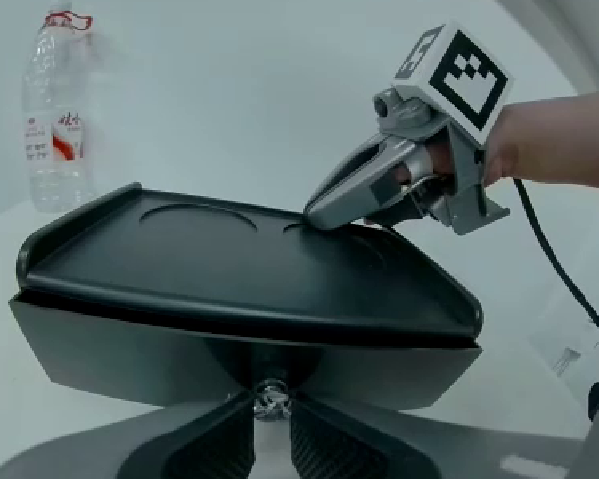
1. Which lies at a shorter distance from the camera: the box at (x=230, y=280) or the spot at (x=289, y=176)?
box at (x=230, y=280)
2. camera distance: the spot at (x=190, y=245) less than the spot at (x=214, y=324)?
No.
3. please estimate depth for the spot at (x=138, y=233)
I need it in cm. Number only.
12.9
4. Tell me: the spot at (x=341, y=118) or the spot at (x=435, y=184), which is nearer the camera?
spot at (x=435, y=184)
